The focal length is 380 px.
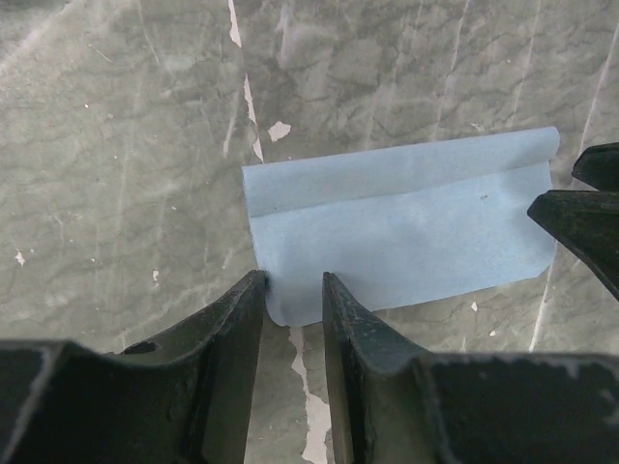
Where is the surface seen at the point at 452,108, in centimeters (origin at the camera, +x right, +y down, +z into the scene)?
(6.1, -5.3, 15.9)

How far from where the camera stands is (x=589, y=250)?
0.135 meters

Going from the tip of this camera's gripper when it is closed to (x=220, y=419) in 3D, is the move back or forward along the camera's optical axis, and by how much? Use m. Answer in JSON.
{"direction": "back", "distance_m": 0.075}

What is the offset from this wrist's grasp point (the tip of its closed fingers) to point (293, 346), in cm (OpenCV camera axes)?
(-0.8, 2.9, 1.1)

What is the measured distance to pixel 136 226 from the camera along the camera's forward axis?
142 mm

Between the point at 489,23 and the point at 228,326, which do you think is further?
the point at 489,23

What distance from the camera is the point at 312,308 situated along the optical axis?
15.9cm

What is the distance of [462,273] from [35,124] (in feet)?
0.583

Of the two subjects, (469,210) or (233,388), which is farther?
(469,210)

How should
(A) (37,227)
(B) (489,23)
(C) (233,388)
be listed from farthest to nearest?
(B) (489,23) > (A) (37,227) > (C) (233,388)

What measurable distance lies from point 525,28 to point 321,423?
19.4cm

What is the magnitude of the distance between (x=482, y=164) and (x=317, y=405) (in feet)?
0.418

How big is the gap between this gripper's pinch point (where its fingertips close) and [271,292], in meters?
0.018

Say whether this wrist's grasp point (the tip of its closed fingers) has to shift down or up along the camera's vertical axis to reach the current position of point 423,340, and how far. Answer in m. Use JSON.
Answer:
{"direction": "down", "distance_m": 0.030}

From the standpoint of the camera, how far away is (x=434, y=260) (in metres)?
0.166

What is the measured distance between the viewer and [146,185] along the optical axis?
0.141m

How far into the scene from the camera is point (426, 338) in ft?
0.566

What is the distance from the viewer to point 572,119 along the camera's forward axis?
17.1cm

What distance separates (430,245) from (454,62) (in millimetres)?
77

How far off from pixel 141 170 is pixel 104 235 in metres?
0.028

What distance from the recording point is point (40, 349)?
0.034 metres

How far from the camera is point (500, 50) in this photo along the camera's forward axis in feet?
0.524

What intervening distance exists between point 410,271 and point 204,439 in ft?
0.383

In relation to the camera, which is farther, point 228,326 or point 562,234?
point 562,234

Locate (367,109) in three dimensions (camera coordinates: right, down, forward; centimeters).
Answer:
(2.4, -5.0, 15.2)

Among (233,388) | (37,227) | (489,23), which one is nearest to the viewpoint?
(233,388)

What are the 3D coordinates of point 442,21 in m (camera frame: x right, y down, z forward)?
(0.055, -0.087, 0.153)
